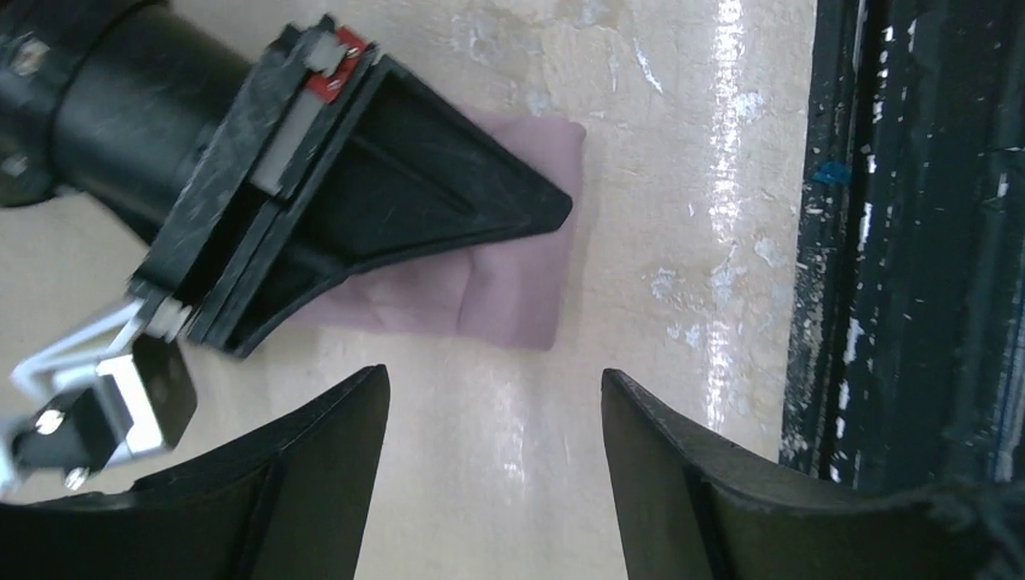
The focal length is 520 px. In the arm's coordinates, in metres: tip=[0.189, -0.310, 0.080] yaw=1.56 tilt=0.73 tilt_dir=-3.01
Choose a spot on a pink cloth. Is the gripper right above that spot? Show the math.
Pink cloth: pixel (481, 293)
Spot straight below the gripper: (521, 330)
Offset right in the picture ≈ -0.016 m
Offset up in the picture ≈ 0.015 m
Picture right, in the arm's axes = (cos(yaw), sin(yaw)) = (cos(1.56), sin(1.56)) = (0.011, 1.000)
Picture up, in the arm's axes = (-sin(yaw), cos(yaw)) = (-1.000, 0.011)
Move = offset right · picture right + offset up · picture up = -0.016 · (0.011, 1.000) + 0.015 · (-1.000, 0.011) = (-0.015, -0.016) m
Goal = tip + move = (0.189, -0.310) + (-0.015, -0.016) = (0.174, -0.326) m
Distance to move = √((-0.015)² + (-0.016)²) = 0.022 m
Lined up (within 0.02 m)? 0.022 ≥ 0.02, so no
